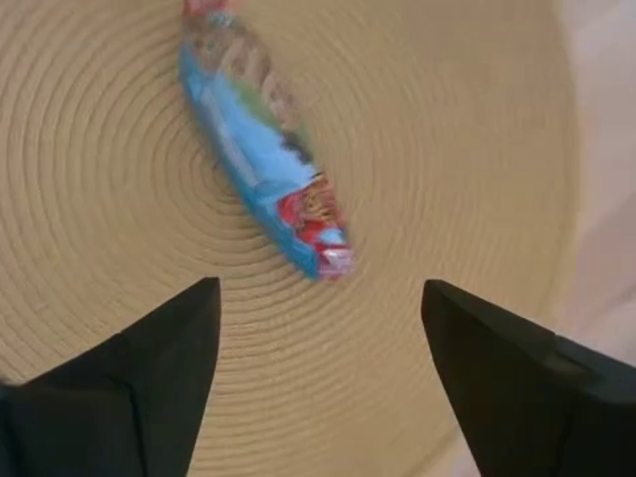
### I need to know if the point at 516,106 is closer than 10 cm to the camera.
no

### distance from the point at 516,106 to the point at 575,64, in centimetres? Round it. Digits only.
5

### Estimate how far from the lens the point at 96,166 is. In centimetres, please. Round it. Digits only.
16

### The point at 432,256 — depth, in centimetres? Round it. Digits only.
21

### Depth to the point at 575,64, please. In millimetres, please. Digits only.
234

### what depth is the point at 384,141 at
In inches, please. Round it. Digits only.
8

